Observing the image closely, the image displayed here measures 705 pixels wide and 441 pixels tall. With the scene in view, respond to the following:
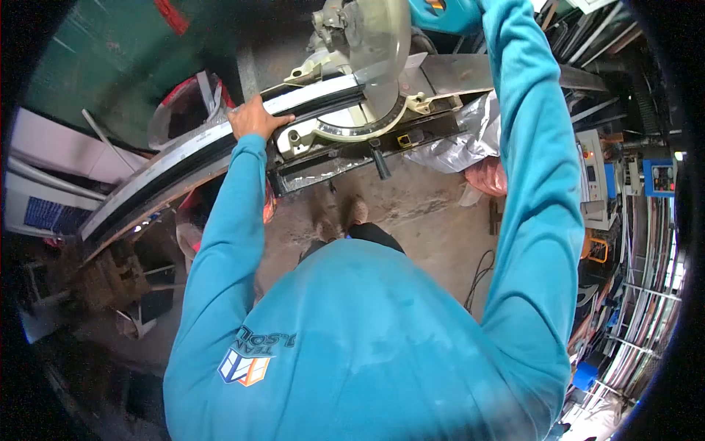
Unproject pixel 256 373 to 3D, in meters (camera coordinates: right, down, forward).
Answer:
(-0.086, 0.150, 0.156)

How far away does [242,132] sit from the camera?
42.1cm

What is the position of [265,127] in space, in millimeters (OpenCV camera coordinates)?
(-179, -178, 435)

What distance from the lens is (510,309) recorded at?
17.4 centimetres

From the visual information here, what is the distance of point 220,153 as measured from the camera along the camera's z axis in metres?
0.496

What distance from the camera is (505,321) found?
0.176 m

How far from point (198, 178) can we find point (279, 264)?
1.049 meters

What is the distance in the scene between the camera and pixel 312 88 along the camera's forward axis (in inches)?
18.33

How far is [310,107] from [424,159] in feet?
2.958

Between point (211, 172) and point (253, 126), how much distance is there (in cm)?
18.7

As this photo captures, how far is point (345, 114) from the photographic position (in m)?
0.539

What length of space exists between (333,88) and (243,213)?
0.346 m

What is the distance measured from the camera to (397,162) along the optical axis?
55.45 inches

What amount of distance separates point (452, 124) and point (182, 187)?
0.873 meters

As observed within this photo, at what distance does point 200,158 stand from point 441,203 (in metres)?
1.363

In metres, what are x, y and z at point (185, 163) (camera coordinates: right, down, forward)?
(-0.441, -0.129, 0.483)

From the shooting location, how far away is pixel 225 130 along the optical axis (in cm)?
43.9

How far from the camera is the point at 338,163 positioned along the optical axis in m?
0.651
